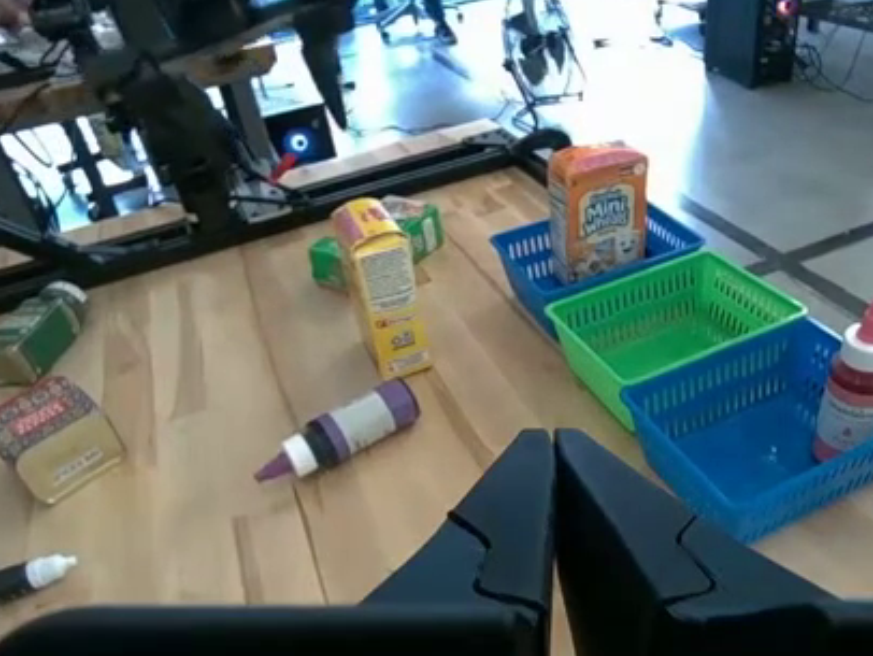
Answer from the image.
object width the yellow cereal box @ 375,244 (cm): 4.7
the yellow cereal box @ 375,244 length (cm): 13.9
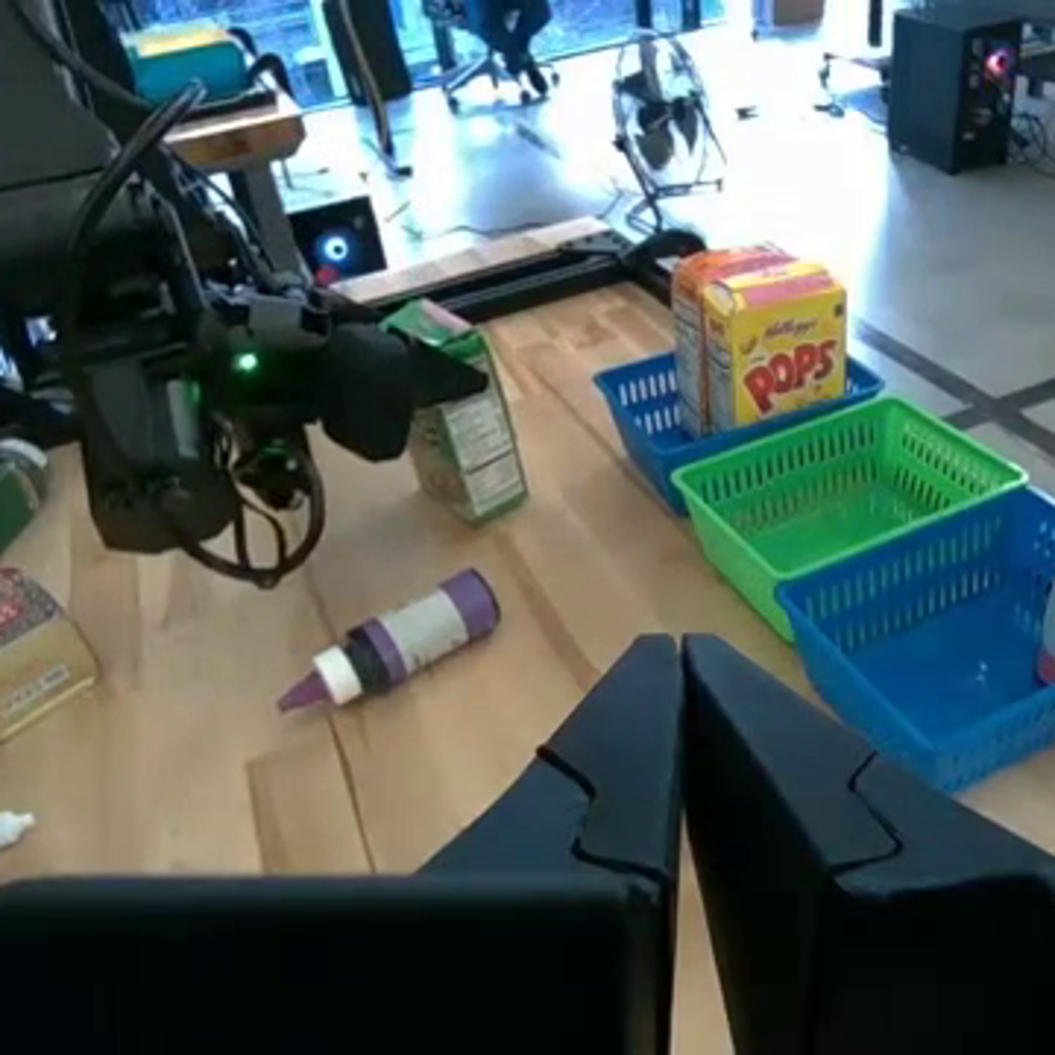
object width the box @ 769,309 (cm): 7.9
